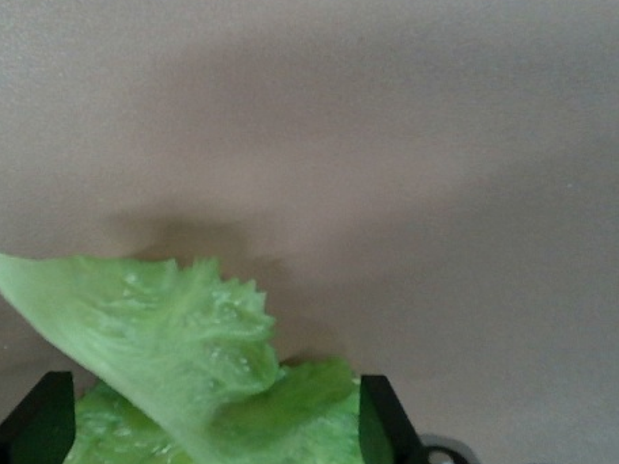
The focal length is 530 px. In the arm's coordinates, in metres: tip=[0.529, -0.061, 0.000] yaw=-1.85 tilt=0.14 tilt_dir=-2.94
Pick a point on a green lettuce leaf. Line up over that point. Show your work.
Green lettuce leaf: at (200, 430)
Going straight down, the gripper lands at: (221, 389)
Error right in the image ~ -0.006 m
Error up in the image ~ 0.003 m
Image right, in the arm's axes = (cos(yaw), sin(yaw)) = (cos(-1.85), sin(-1.85)) = (-0.276, -0.961)
Image up, in the arm's axes = (-sin(yaw), cos(yaw)) = (0.961, -0.276)
Move = error right * image right + error up * image up = -0.006 * (-0.276, -0.961) + 0.003 * (0.961, -0.276) = (0.005, 0.005) m
Target = tip + move = (0.529, -0.061) + (0.005, 0.005) = (0.534, -0.056) m
Distance to move = sqrt(0.005**2 + 0.005**2) = 0.007 m
Lined up before moving (within 0.02 m)? 0.007 < 0.02, so yes
